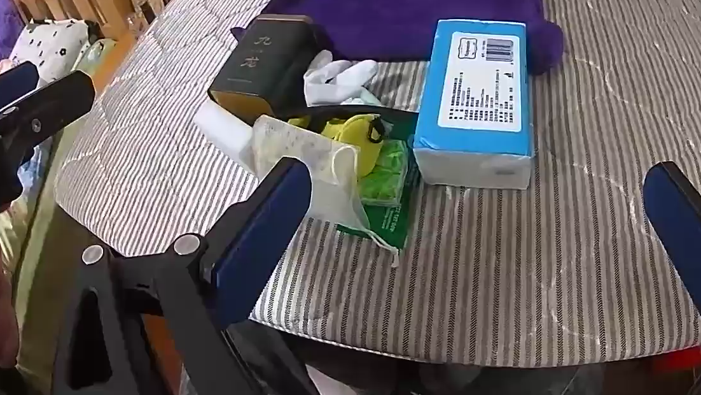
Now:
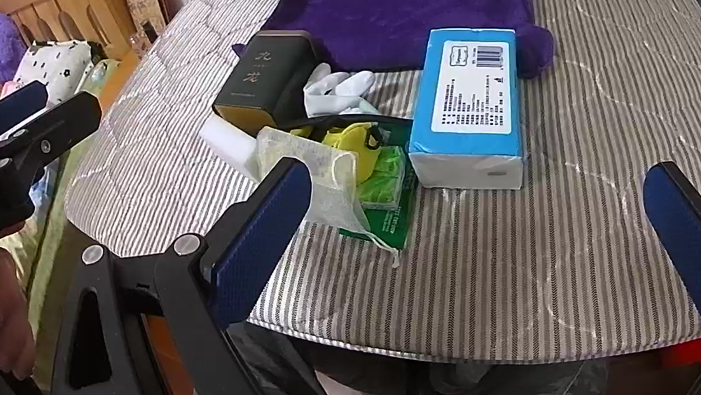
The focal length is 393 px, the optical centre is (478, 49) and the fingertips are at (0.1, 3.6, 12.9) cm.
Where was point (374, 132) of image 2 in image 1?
[377, 125]
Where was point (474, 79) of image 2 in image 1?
[483, 73]
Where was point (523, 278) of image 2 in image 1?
[527, 281]
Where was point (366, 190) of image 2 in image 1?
[366, 185]
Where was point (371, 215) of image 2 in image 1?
[371, 212]
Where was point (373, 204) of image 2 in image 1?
[374, 200]
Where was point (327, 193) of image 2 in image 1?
[326, 188]
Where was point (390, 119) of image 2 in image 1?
[393, 111]
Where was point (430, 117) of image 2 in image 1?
[436, 111]
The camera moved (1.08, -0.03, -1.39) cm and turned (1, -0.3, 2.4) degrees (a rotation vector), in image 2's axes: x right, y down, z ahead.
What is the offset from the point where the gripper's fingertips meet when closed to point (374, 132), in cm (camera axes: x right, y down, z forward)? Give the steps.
Same point in image 1: (377, 125)
Lens distortion: small
Without the rotation = (377, 125) rotated by (-1, 0.3, -2.4) degrees = (382, 136)
Shift in x = 382 − 374 = 8 px, too small to triangulate
Estimated depth ≈ 31.8 cm
Right of the camera ≈ -8.7 cm
Down from the camera ≈ 7.0 cm
Offset = (right, down, depth) − fingertips = (-8.7, 7.0, 31.8) − (0.1, 3.6, 12.9) = (-8.8, 3.4, 18.9) cm
Would the fingertips close on that exact spot? no
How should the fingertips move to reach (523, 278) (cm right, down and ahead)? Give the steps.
Same point in image 1: (527, 281)
Lens distortion: too large to triangulate
Estimated depth ≈ 27.0 cm
Right of the camera ≈ 3.5 cm
Down from the camera ≈ 18.0 cm
Offset = (right, down, depth) − fingertips = (3.5, 18.0, 27.0) − (0.1, 3.6, 12.9) = (3.4, 14.4, 14.1) cm
Would the fingertips close on that exact spot? no
